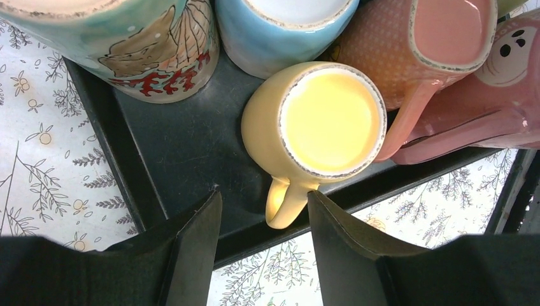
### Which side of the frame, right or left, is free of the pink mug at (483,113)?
Left

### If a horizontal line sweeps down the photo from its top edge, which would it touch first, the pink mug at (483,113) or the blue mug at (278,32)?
The blue mug

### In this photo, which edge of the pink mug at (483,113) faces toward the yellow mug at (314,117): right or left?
Left

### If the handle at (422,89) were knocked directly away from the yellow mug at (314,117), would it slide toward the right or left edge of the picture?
Right

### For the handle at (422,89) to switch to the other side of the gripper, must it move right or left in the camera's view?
Left

